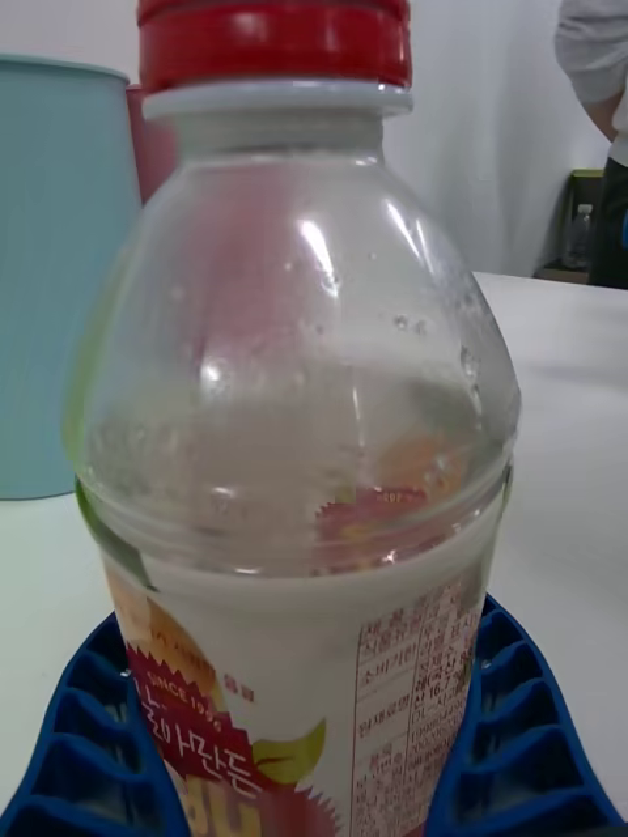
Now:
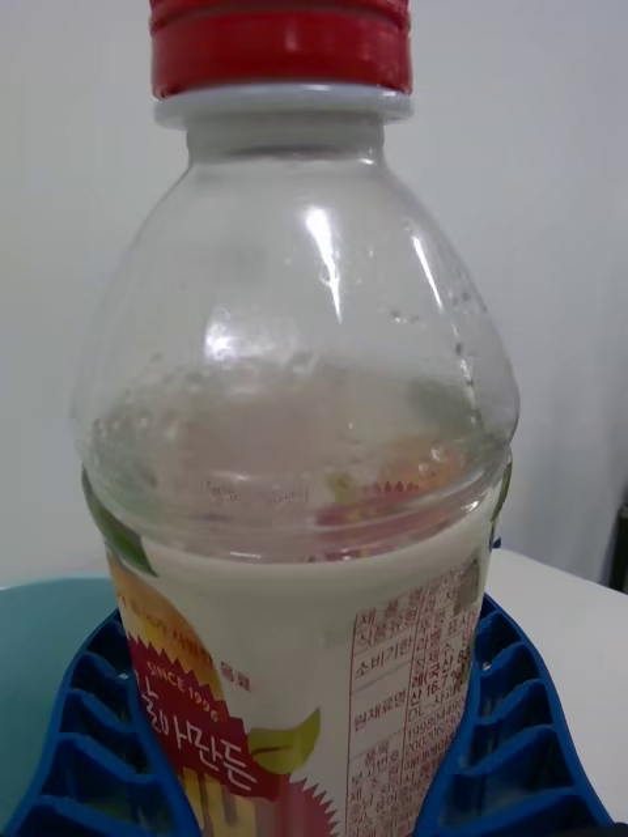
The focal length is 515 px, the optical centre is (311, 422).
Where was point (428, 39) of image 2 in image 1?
out of view
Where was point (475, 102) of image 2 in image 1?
out of view
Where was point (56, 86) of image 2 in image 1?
out of view
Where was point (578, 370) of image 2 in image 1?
[494, 99]
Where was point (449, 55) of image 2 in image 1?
out of view
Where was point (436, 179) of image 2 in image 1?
out of view
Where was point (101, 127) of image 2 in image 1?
out of view
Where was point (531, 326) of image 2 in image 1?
[445, 27]
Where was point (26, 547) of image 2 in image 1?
out of view
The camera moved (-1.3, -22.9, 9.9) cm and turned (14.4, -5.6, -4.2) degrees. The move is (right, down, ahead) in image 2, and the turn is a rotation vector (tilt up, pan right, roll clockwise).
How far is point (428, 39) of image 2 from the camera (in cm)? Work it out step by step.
In image 1: out of view, so can't triangulate
Estimated depth ~ 50.9 cm
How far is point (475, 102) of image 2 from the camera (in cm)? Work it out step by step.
In image 1: out of view, so can't triangulate
Estimated depth ~ 57.6 cm
